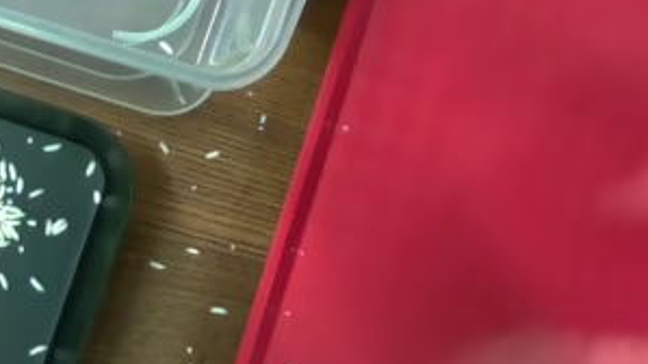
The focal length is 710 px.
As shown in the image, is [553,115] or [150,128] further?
[553,115]

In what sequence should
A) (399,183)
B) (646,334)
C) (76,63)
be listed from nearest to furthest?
(76,63)
(399,183)
(646,334)

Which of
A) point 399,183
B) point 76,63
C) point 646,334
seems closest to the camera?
point 76,63

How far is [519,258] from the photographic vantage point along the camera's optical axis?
1.100 ft

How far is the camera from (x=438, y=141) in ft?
1.05

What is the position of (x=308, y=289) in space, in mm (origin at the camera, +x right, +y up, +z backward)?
(-6, -46, -306)

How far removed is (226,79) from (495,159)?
16.6 cm

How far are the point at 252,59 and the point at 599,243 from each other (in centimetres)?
22.4

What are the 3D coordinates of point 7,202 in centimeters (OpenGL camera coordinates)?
(-12.0, -0.8, -26.9)

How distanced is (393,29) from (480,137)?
0.214ft

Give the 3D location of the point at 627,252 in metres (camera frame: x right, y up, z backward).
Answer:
(0.153, -0.035, -0.353)

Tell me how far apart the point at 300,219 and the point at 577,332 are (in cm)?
15.3

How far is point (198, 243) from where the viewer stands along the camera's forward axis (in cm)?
29.4

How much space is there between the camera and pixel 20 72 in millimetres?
269

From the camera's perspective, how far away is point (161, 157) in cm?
28.7

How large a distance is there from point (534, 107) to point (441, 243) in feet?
0.26

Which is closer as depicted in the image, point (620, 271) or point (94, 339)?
point (94, 339)

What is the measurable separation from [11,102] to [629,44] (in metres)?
0.29

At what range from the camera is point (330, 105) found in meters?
0.30

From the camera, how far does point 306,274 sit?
1.003 feet

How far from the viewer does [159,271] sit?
29.0cm

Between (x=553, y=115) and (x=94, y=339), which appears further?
(x=553, y=115)

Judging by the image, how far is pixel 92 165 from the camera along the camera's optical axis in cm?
27.7
